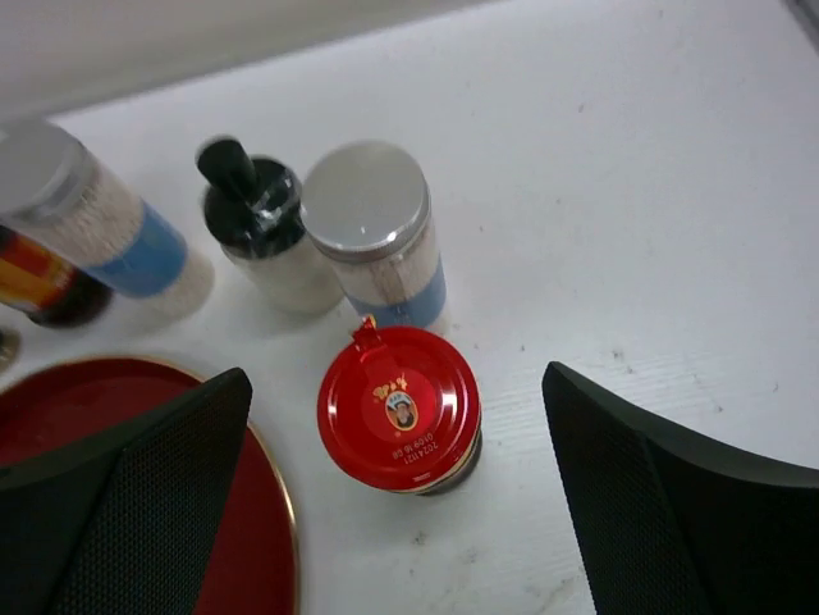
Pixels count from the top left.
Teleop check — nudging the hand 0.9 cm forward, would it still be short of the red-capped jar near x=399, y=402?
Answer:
yep
